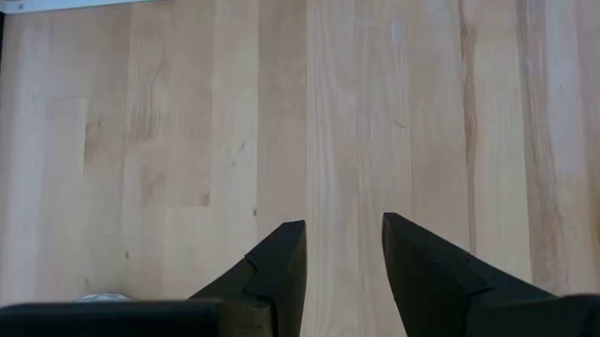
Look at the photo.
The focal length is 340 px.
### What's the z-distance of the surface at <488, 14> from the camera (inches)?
Approximately 11.5 in.

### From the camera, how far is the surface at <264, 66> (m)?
Approximately 0.327 m.

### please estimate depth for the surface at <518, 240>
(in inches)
Roughly 10.8 in.

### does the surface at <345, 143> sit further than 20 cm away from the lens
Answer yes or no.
Yes.

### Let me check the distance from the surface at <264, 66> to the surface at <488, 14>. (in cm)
Best guess: 20.8 cm.

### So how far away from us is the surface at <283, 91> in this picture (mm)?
The surface at <283, 91> sits about 321 mm away.

